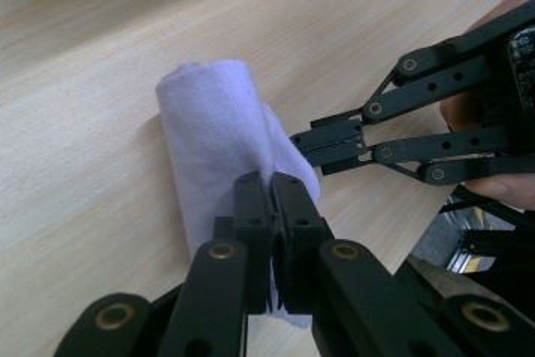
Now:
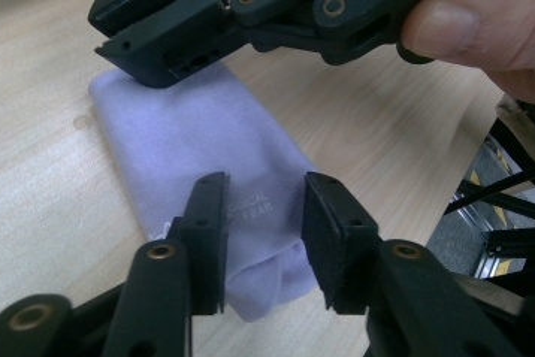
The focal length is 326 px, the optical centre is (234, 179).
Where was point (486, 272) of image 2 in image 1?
[457, 266]
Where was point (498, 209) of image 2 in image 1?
[478, 211]
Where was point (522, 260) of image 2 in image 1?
[491, 259]
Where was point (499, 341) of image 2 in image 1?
on the gripper
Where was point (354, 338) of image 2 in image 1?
hidden
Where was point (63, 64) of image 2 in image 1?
[145, 81]
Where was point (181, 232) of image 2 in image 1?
on the gripper
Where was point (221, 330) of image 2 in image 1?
hidden
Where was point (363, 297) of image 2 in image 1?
on the gripper
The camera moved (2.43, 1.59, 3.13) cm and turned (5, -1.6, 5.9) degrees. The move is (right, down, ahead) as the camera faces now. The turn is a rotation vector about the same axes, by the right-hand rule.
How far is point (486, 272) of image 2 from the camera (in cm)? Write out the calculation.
Match in image 1: (457, 266)
Lens distortion: small
Corrected for the turn = (457, 266) rotated by (-5, 1.6, -5.9) degrees = (486, 274)
Shift in y = 274 − 272 = 2 px, too small to triangulate
Estimated depth ≈ 111.4 cm
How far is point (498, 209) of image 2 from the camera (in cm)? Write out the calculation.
Match in image 1: (478, 211)
Lens distortion: small
Corrected for the turn = (478, 211) rotated by (-5, 1.6, -5.9) degrees = (498, 214)
Shift in y = 214 − 209 = 5 px, too small to triangulate
Estimated depth ≈ 125.8 cm
